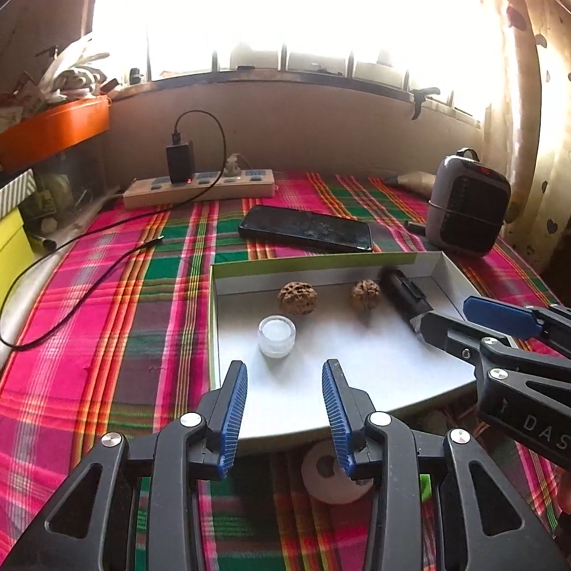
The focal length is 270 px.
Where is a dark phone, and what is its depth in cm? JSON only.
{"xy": [287, 226], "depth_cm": 31.6}
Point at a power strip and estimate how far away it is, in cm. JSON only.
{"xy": [252, 183], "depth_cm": 39.1}
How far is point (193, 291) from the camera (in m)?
0.245
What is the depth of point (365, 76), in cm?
41.4
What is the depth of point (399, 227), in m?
0.369
